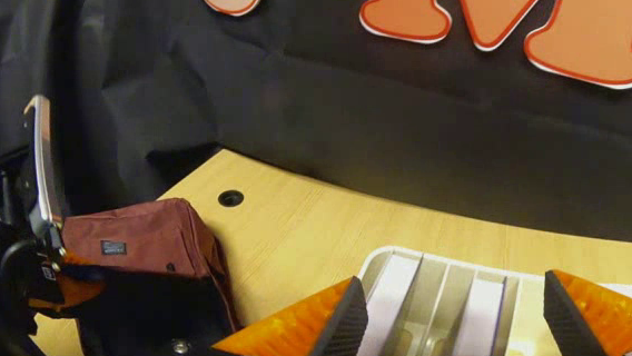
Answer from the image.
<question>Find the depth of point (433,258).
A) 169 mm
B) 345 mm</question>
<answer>B</answer>
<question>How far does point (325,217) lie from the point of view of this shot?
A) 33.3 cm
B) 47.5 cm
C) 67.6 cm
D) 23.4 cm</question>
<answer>C</answer>
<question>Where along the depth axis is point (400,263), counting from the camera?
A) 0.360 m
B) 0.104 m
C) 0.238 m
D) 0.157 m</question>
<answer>A</answer>
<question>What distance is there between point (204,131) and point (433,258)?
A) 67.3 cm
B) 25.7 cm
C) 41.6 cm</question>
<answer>A</answer>
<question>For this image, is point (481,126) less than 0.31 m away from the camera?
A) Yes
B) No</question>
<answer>B</answer>
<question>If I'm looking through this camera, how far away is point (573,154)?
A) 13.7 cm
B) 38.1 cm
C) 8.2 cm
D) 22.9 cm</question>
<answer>B</answer>
